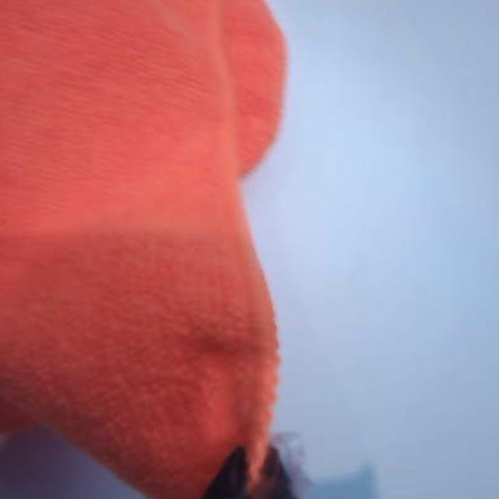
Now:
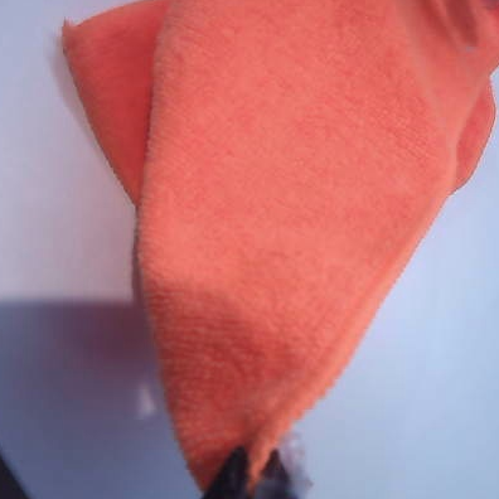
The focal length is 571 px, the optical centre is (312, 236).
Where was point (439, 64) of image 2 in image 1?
[188, 8]
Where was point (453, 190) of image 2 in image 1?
[256, 166]
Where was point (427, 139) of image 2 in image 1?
[184, 118]
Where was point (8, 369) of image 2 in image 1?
out of view
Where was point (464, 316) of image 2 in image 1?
[312, 309]
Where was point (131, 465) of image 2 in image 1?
out of view
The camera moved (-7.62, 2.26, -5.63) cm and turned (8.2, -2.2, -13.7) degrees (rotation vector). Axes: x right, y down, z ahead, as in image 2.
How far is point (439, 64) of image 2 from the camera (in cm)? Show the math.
Match in image 1: (188, 8)
Lens distortion: small
Without the rotation = (188, 8) rotated by (-8.2, 2.2, 13.7) degrees = (261, 80)
Disparity in x = 261 − 439 = -178 px
Pixels from centre = 261 − 312 = -51 px
Depth = (focal length × move right − pixels from centre × move ahead) / disparity = (571 × (-7.62) − (-51) × (-5.63)) / (-178) = (-4351.02 − 287.13) / (-178) = -4638.15 / (-178) = 26.1 cm
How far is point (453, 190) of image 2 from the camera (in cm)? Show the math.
Match in image 1: (256, 166)
Lens distortion: small
Without the rotation = (256, 166) rotated by (-8.2, 2.2, 13.7) degrees = (287, 239)
Disparity in x = 287 − 453 = -166 px
Pixels from centre = 287 − 312 = -25 px
Depth = (focal length × move right − pixels from centre × move ahead) / disparity = (571 × (-7.62) − (-25) × (-5.63)) / (-166) = (-4351.02 − 140.75) / (-166) = -4491.77 / (-166) = 27.1 cm
